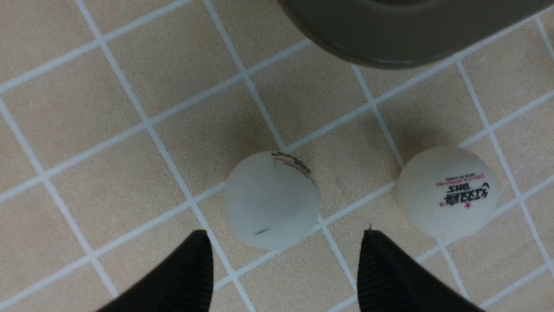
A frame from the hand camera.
**Report the depth value at the ball near (447, 190). In metres, please.**
~0.153 m

**Width across the ball near (447, 190), please. In metres, please.**
~0.038 m

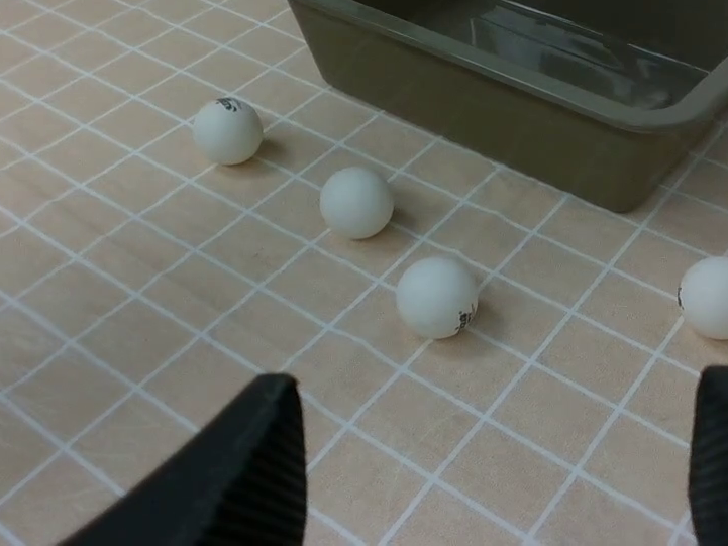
**Report the depth value at the ball near (437, 285). In metres, please.**
~0.432 m

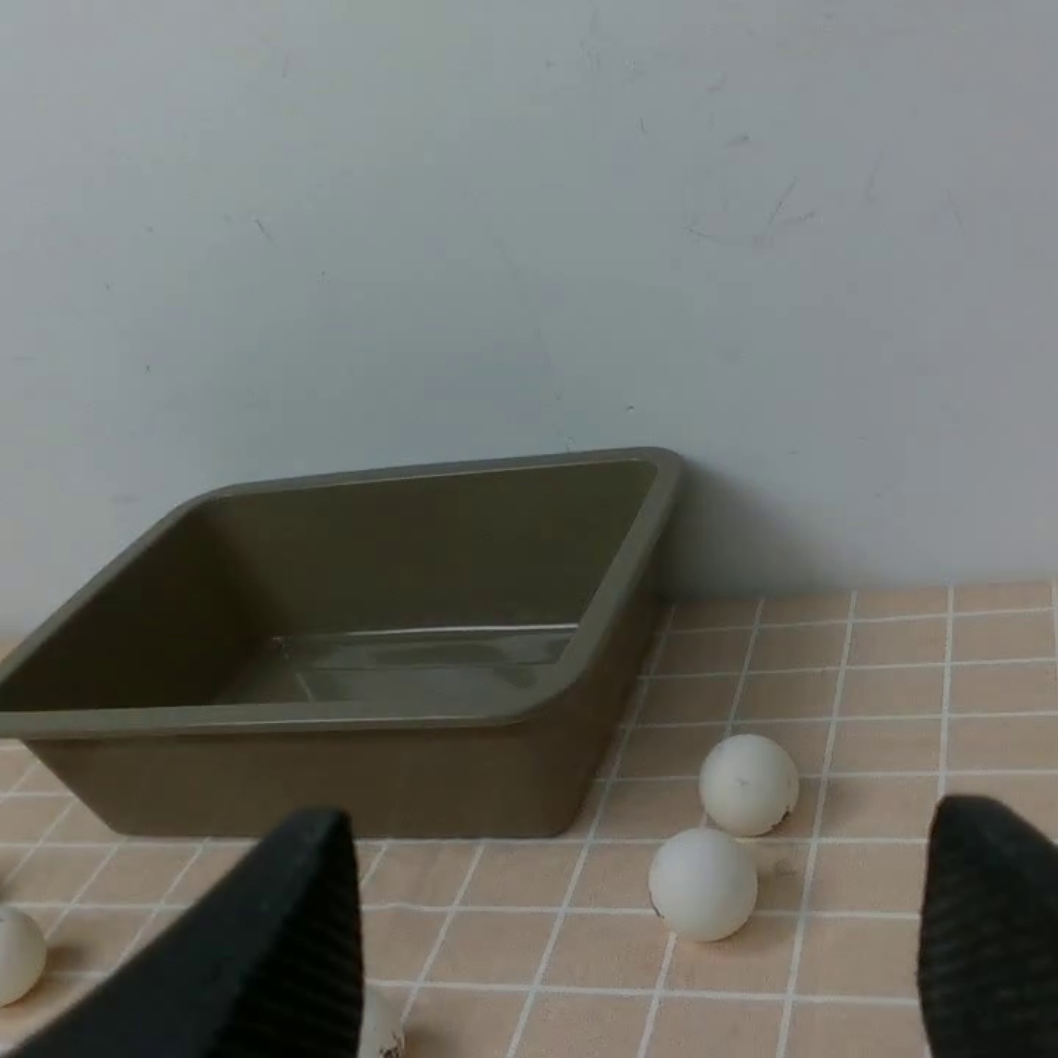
**Report the depth value at the ball near (704, 883). In metres, please.**
~0.473 m

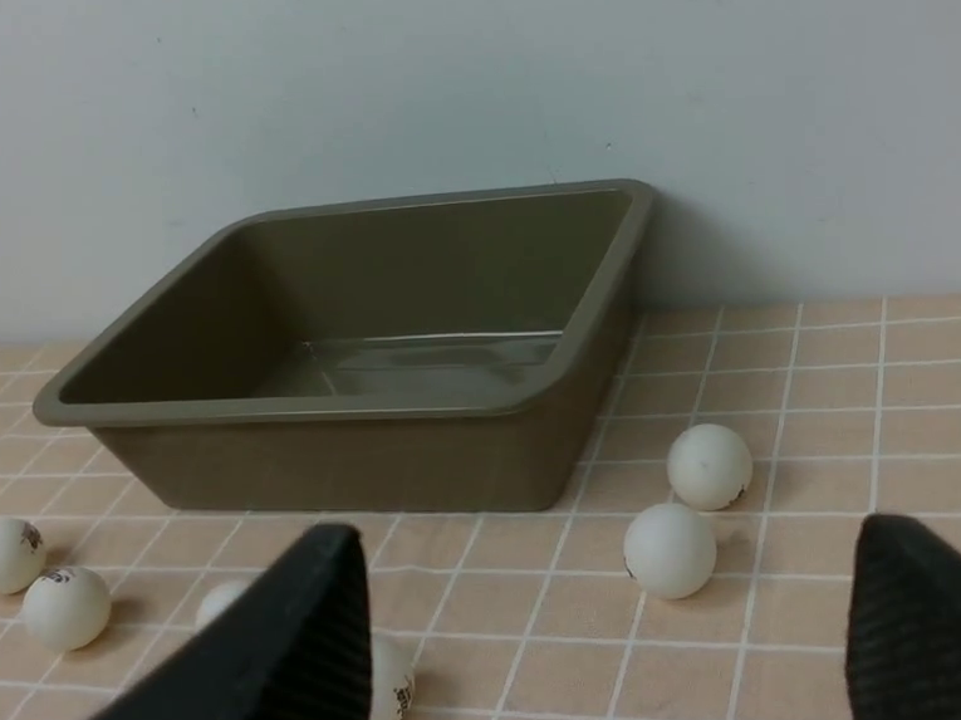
**Report the depth value at the ball near (670, 542). In metres, please.**
~0.474 m

